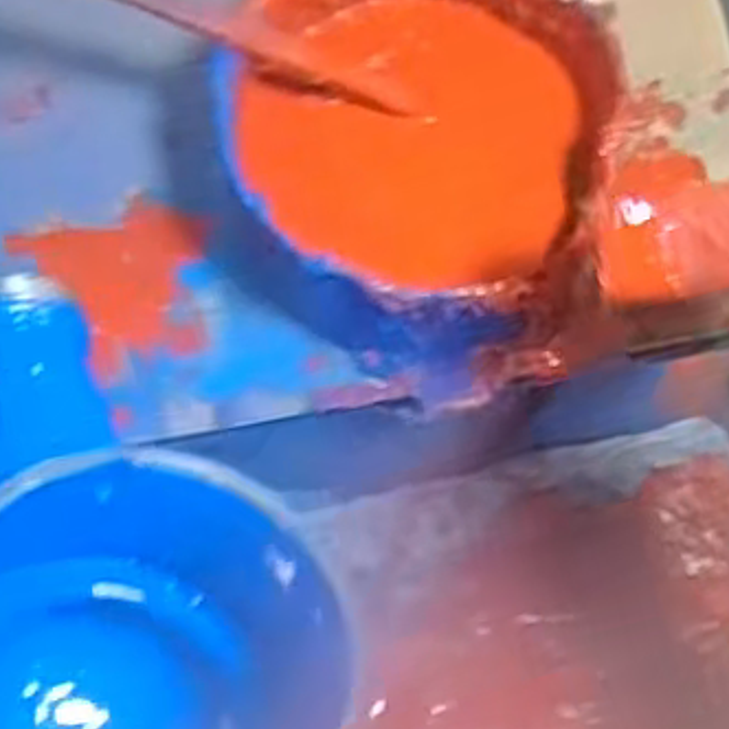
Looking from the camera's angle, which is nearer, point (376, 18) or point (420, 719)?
point (376, 18)

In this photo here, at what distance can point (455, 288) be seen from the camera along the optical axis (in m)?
0.484

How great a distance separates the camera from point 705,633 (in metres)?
0.730

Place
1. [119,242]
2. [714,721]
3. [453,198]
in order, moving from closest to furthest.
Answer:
1. [453,198]
2. [119,242]
3. [714,721]

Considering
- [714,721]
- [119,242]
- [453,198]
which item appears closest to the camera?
[453,198]

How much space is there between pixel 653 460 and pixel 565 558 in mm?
82

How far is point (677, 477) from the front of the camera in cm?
76.4

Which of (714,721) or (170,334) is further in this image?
(714,721)

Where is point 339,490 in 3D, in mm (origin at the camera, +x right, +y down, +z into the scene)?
(-15, 75, 746)

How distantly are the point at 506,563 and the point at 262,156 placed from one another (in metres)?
0.335

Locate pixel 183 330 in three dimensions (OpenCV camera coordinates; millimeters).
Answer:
(-81, -15, 569)

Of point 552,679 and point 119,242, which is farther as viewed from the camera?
point 552,679

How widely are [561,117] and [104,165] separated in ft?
0.701

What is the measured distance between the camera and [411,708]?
2.389ft

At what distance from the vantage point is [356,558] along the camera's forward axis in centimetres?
74.6

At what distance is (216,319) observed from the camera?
22.46 inches

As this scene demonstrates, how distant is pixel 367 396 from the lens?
0.561 m

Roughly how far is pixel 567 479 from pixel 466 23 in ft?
1.048

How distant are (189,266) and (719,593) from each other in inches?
14.73

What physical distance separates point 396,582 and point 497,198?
0.990ft

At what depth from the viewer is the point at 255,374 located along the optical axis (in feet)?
1.852

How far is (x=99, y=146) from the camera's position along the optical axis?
0.598 metres

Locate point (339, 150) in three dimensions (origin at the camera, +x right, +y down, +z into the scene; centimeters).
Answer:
(-1.1, -9.2, 54.0)
